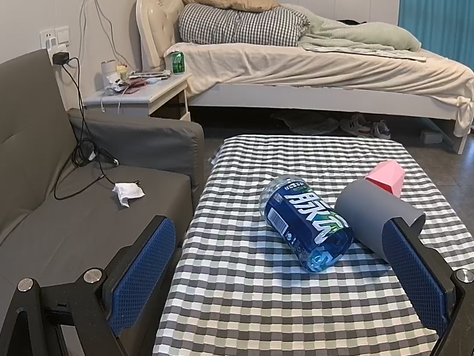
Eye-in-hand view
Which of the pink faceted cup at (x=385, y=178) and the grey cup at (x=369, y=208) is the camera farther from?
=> pink faceted cup
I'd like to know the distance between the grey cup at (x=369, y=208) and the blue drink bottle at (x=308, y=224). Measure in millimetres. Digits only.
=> 76
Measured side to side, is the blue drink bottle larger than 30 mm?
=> Yep
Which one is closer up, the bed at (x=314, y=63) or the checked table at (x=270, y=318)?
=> checked table
